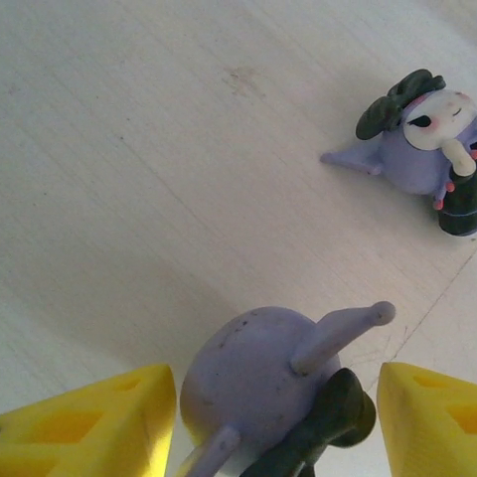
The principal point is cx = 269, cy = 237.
how far is the lilac-backed figurine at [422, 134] from the camera along each axis (x right, y down, z forward)? give three numbers in meters.

(0.047, -0.031, 0.119)

